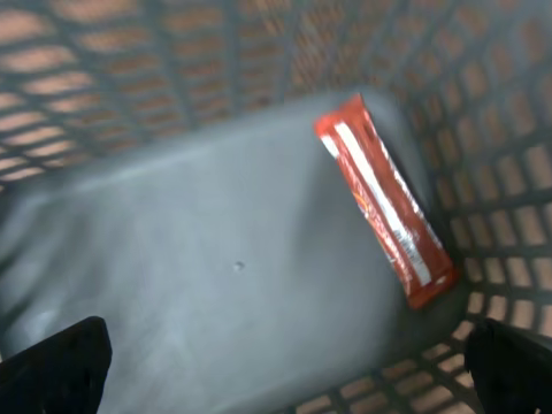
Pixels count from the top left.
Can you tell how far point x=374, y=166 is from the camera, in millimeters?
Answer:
Approximately 312 millimeters.
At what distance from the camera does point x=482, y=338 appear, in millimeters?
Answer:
Approximately 87 millimeters.
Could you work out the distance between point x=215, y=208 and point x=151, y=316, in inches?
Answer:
Approximately 3.9 inches.
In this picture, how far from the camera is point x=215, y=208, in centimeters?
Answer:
Approximately 30.4 centimeters.
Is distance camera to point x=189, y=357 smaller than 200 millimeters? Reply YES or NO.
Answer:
NO.
